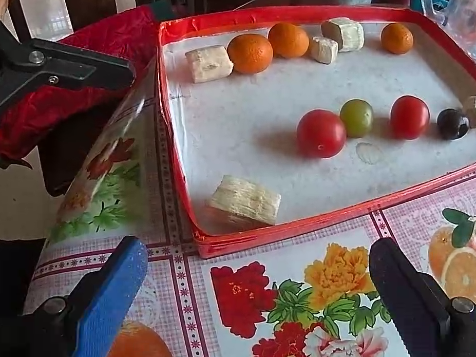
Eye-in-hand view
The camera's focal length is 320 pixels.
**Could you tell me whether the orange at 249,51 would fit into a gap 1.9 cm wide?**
No

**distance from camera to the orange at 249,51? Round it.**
23 cm

